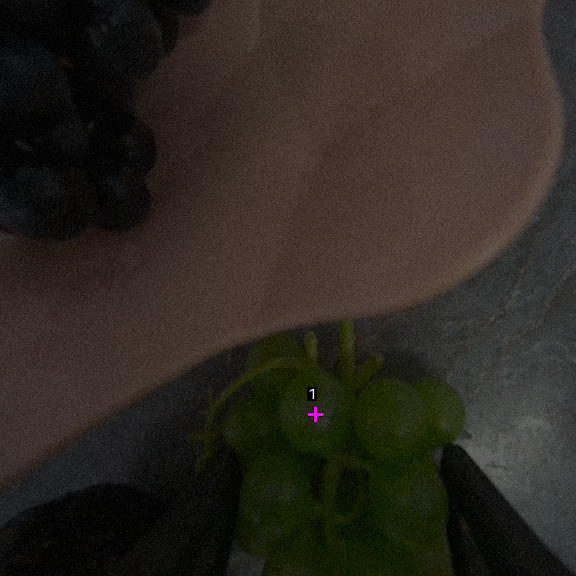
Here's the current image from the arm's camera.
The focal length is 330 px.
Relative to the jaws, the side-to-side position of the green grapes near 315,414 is 0.3 cm left.
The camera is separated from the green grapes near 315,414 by 7.9 cm.
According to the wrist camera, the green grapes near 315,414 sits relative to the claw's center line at 2.6 cm up.
